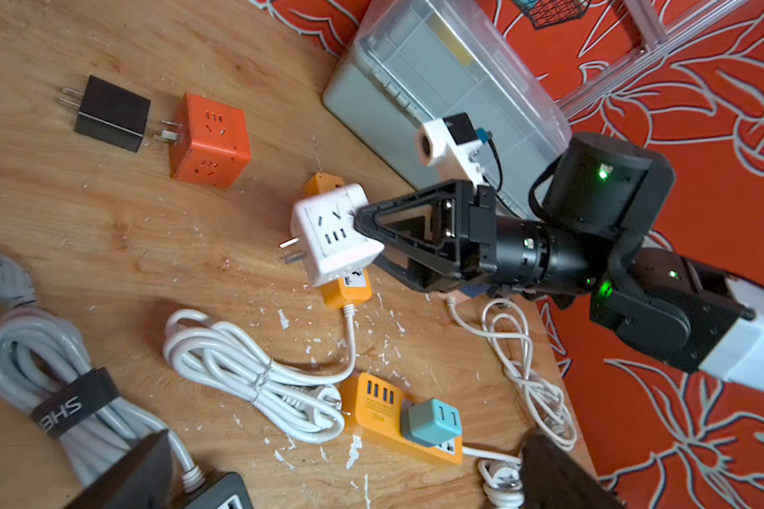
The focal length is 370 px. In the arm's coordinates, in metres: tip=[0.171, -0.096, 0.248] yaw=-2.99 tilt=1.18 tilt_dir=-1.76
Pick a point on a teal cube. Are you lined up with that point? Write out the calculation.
Teal cube: at (430, 420)
Where the gripper would land if lowered straight down: (120, 484)
Gap right in the image ≈ 0.238 m
Gap up in the image ≈ 0.053 m
Image right, in the arm's axes = (cos(yaw), sin(yaw)) = (cos(-2.99), sin(-2.99)) = (-0.989, -0.151)
Image up, in the arm's axes = (-sin(yaw), cos(yaw)) = (0.151, -0.989)
Move = gap right × image right + gap up × image up = 0.238 × (-0.989, -0.151) + 0.053 × (0.151, -0.989) = (-0.227, -0.088) m
New position = tip + move = (0.171, -0.096) + (-0.227, -0.088) = (-0.056, -0.184) m
Distance to move = √((-0.227)² + (-0.088)²) = 0.243 m
Lined up (within 0.02 m)? 0.243 ≥ 0.02, so no
